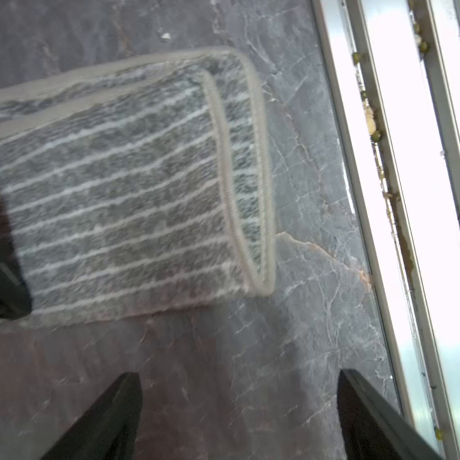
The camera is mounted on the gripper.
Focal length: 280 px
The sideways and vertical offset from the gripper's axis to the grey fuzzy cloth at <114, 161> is 7.3 centimeters left and 4.7 centimeters up.
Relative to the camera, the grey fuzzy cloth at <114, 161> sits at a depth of 16.2 centimeters.
